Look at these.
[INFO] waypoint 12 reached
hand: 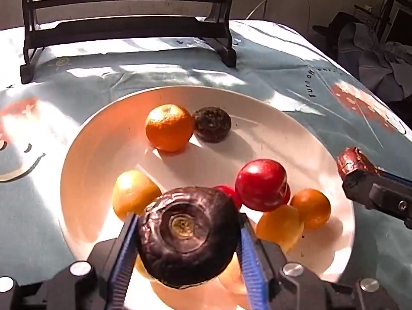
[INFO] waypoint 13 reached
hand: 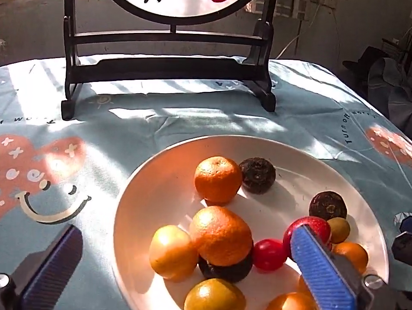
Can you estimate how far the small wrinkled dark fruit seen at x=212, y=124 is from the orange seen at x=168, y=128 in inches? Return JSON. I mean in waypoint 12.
{"value_in": 2}
